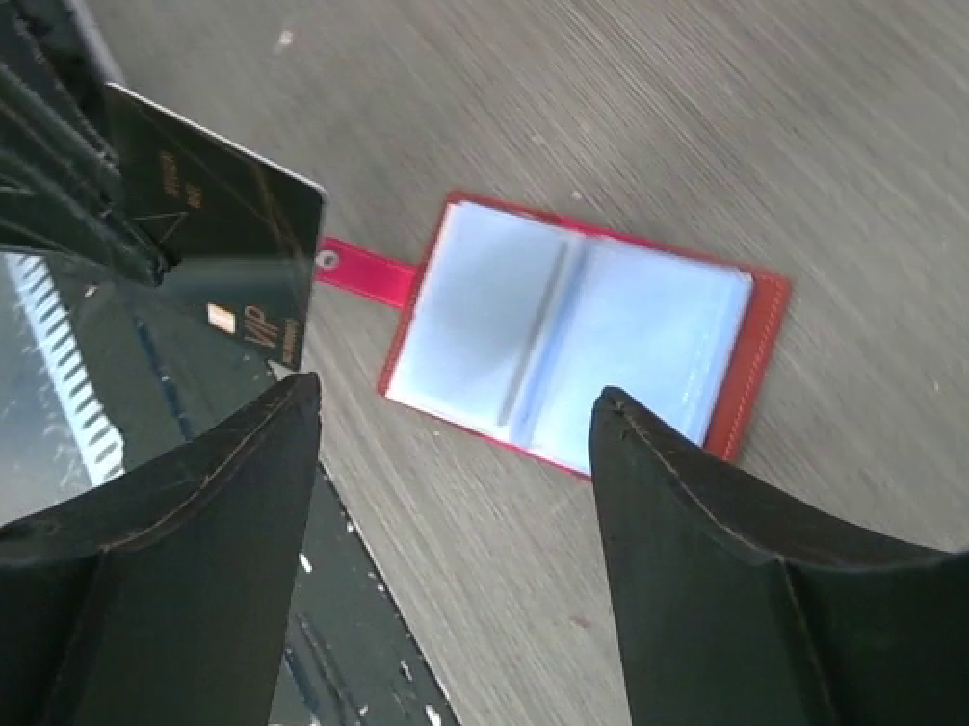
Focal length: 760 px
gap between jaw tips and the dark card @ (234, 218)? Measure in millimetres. About 68 millimetres
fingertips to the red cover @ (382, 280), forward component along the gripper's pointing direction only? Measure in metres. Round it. About 0.16 metres
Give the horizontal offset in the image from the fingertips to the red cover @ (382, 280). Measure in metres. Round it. 0.04 metres to the left
